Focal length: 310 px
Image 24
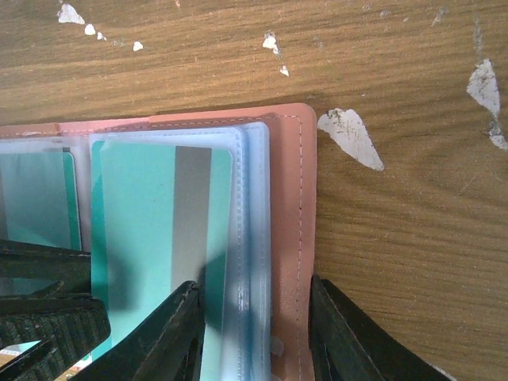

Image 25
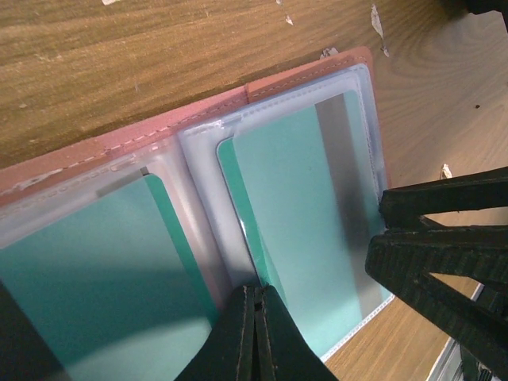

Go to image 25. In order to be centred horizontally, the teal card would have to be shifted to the right.
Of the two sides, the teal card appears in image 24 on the left.
